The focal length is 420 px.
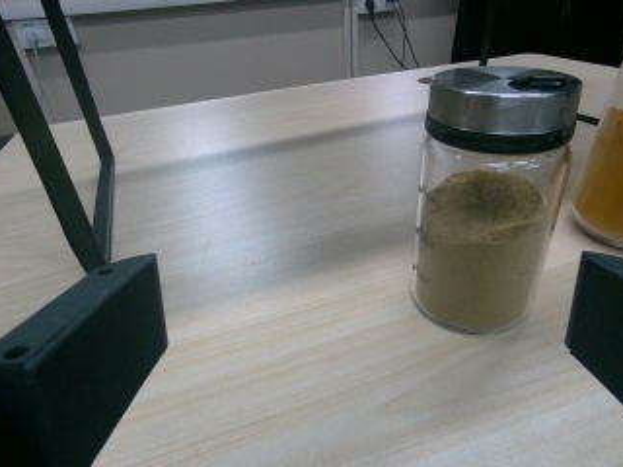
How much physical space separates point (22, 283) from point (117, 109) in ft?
4.87

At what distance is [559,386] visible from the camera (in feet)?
0.61

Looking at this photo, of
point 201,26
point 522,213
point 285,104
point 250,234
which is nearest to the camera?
point 522,213

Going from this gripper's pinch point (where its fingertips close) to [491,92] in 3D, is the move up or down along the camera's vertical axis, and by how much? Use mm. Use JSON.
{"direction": "up", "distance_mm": 66}

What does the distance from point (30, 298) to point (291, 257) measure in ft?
0.56

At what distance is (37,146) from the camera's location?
0.21 meters

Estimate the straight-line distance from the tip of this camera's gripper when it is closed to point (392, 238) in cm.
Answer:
19.7

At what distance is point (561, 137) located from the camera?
17.6 centimetres

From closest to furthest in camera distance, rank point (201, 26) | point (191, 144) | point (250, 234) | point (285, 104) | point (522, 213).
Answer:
point (522, 213)
point (250, 234)
point (191, 144)
point (285, 104)
point (201, 26)

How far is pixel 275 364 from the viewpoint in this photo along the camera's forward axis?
213mm

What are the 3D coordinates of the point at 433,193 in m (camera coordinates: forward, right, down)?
(0.203, 0.059, -0.019)

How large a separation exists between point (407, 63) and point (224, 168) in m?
1.61

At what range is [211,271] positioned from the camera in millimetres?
288

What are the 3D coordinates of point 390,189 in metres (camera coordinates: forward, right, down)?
(0.374, 0.070, -0.039)

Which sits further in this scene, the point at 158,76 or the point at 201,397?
the point at 158,76

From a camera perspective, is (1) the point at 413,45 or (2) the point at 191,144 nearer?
(2) the point at 191,144

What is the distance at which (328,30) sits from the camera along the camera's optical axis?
1660 mm

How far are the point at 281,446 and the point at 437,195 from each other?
13.1cm

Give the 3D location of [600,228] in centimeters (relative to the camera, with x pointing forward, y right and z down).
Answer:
(27.8, 19.8, -0.3)

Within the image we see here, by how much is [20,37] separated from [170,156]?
4.360 feet

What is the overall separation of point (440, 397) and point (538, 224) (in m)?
0.09

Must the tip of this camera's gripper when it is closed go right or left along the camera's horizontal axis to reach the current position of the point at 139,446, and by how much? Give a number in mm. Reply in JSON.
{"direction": "left", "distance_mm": 87}

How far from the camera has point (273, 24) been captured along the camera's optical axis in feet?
5.22

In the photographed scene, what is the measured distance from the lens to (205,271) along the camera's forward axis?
0.29m

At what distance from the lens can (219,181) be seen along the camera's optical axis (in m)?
0.42

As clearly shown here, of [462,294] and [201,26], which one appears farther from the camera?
[201,26]

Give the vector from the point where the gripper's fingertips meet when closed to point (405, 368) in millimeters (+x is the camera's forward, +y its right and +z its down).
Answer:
(90, 31, 58)
